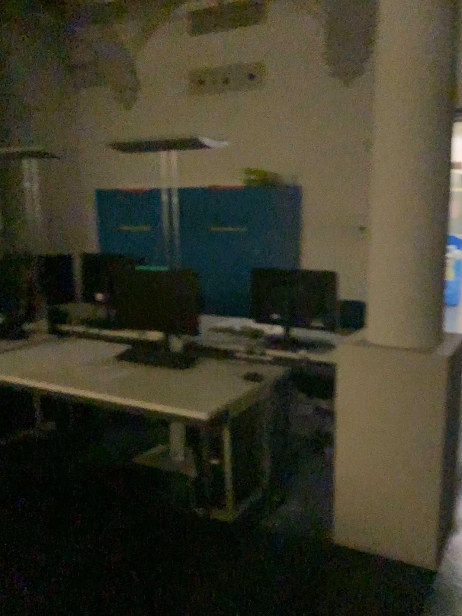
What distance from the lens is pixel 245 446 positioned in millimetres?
2953

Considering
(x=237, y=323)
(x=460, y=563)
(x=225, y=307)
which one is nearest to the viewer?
(x=460, y=563)

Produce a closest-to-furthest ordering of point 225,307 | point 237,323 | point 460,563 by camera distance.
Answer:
point 460,563
point 237,323
point 225,307

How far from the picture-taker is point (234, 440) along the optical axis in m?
2.95

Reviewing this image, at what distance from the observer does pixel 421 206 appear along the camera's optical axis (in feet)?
8.09

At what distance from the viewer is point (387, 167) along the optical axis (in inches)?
98.4

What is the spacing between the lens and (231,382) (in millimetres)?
2898

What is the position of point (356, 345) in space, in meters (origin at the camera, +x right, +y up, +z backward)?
(0.55, -0.17, -2.63)

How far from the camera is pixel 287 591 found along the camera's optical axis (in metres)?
2.43

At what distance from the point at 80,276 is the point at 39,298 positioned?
0.39 metres

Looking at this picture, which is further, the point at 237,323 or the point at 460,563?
the point at 237,323

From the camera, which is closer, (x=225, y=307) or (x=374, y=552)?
(x=374, y=552)

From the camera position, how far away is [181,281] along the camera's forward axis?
10.8 ft

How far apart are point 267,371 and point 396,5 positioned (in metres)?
1.74

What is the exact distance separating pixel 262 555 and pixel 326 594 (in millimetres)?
377

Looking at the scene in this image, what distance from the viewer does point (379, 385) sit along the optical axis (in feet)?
8.44

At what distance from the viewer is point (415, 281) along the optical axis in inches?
99.1

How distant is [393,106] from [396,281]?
725 millimetres

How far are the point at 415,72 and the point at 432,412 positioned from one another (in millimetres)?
1377

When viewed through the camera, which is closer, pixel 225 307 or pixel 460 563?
pixel 460 563

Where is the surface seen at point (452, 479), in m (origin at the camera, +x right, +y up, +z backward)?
(1.20, -0.93, -3.23)

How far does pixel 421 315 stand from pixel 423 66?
0.99m

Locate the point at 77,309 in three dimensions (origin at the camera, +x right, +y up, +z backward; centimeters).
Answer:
(-106, -1, -419)
